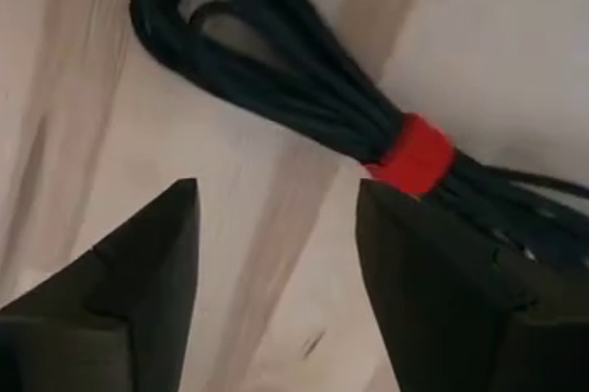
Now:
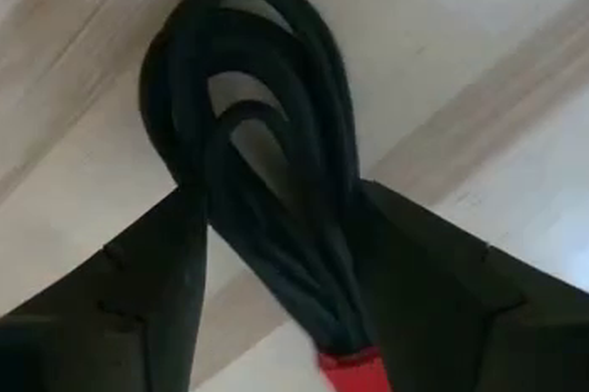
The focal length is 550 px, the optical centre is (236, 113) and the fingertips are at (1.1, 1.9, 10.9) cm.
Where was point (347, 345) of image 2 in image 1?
[380, 149]
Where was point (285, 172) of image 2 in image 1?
[268, 47]
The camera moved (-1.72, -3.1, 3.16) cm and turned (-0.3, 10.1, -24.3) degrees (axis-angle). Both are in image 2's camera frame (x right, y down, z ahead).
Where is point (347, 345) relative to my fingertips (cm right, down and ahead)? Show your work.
Match in image 1: (380, 149)
Lens distortion: small
With the camera's turn undone = (380, 149) rotated by (0.3, -10.1, 24.3) degrees = (257, 180)
Parallax in y = 180 - 345 = -165 px
Pixels from centre = 180 - 113 = 67 px
Depth = (focal length * move down - pixels from centre * move ahead) / parallax = (550 * (-3.1) - 67 * 3.16) / (-165) = (-1705 - 211.72) / (-165) = -1916.72 / (-165) = 11.6 cm
Right of the camera = (x - centre x) * depth / focal length = (347 - 236) * 11.6 / 550 = 2.3 cm
Down from the camera = (y - centre y) * depth / focal length = (345 - 113) * 11.6 / 550 = 4.9 cm
Offset = (right, down, depth) - fingertips = (2.3, 4.9, 11.6) - (1.1, 1.9, 10.9) = (1.2, 3.0, 0.7) cm
Between the fingers? no
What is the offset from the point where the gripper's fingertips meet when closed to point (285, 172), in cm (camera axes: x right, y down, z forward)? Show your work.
Match in image 1: (268, 47)
Lens distortion: small
With the camera's turn undone = (268, 47) rotated by (0.3, -10.1, 24.3) degrees = (199, 43)
Parallax in y = 43 - 172 = -129 px
Pixels from centre = 43 - 113 = -70 px
Depth = (focal length * move down - pixels from centre * move ahead) / parallax = (550 * (-3.1) - (-70) * 3.16) / (-129) = (-1705 - (-221.2)) / (-129) = -1483.8 / (-129) = 11.5 cm
Right of the camera = (x - centre x) * depth / focal length = (285 - 236) * 11.5 / 550 = 1.0 cm
Down from the camera = (y - centre y) * depth / focal length = (172 - 113) * 11.5 / 550 = 1.2 cm
Offset = (right, down, depth) - fingertips = (1.0, 1.2, 11.5) - (1.1, 1.9, 10.9) = (-0.1, -0.7, 0.6) cm
Between the fingers? maybe
